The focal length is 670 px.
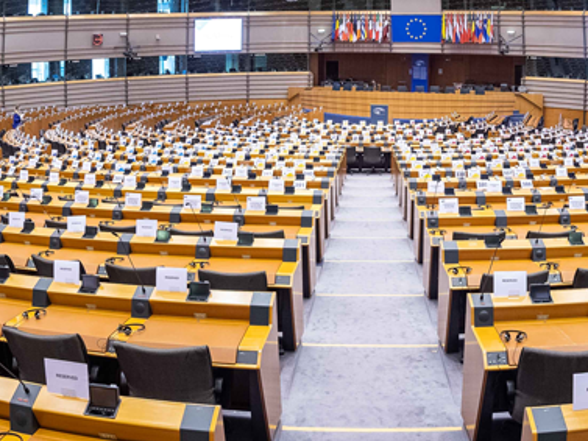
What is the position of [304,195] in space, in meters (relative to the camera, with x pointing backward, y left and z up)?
(-12.43, -0.26, 0.45)

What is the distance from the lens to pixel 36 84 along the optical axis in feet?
122

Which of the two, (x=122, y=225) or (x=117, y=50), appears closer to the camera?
(x=122, y=225)

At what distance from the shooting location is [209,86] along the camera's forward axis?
132ft

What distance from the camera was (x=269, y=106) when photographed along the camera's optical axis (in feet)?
126

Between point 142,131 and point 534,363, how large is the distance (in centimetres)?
2609

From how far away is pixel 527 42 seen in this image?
3534 cm

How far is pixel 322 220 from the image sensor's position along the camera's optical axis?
11.5 m

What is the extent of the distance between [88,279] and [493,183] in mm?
8413

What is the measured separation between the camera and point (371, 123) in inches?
1188

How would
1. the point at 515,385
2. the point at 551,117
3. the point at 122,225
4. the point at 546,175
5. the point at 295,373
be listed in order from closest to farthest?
1. the point at 515,385
2. the point at 295,373
3. the point at 122,225
4. the point at 546,175
5. the point at 551,117

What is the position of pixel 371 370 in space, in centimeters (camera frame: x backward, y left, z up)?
(-714, -87, -162)

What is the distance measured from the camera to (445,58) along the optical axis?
40619 mm

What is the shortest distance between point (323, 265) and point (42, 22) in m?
31.1

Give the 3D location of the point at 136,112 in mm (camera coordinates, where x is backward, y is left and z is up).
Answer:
(-35437, 7769, 5424)

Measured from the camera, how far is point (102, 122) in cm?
3105

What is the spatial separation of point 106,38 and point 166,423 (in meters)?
37.3

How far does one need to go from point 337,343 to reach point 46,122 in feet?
87.1

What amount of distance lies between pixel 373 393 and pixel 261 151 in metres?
14.9

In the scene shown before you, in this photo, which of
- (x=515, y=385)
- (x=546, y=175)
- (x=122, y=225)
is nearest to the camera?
(x=515, y=385)

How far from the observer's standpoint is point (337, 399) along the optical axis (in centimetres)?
654

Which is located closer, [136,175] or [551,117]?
[136,175]

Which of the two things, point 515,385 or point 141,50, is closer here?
point 515,385
